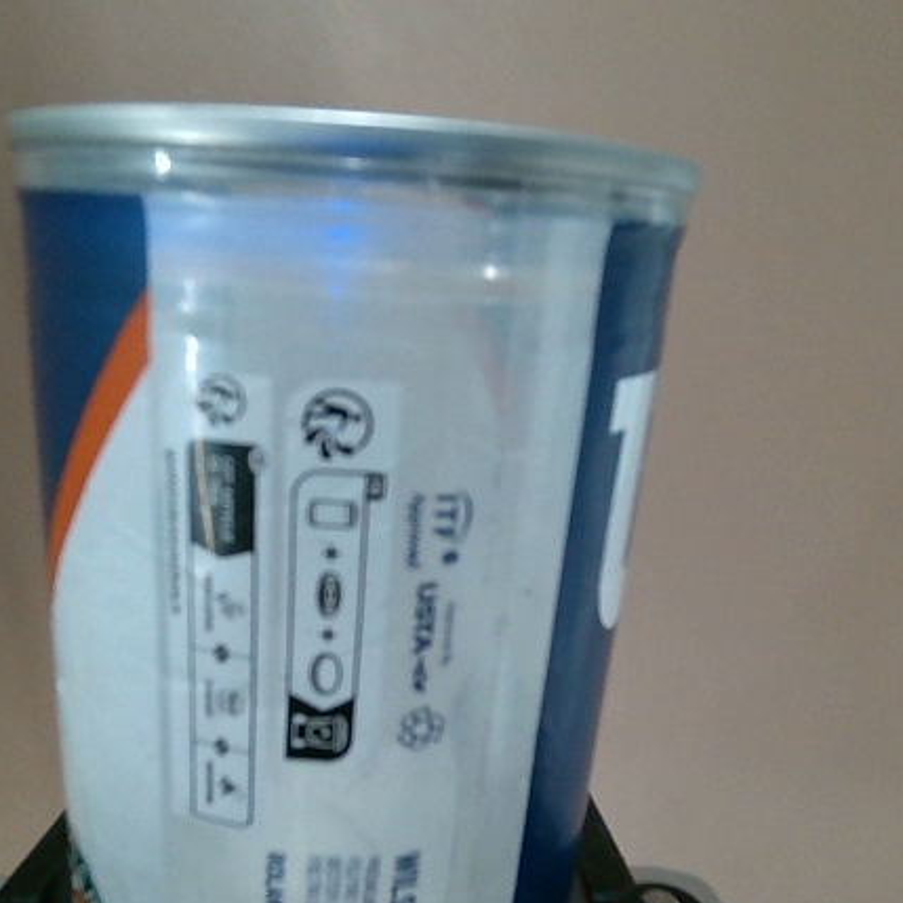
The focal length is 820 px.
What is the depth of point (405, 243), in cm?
7.0
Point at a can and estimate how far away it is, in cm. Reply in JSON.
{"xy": [348, 346], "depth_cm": 7.1}
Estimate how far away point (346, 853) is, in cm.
8.4
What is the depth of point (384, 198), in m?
0.069
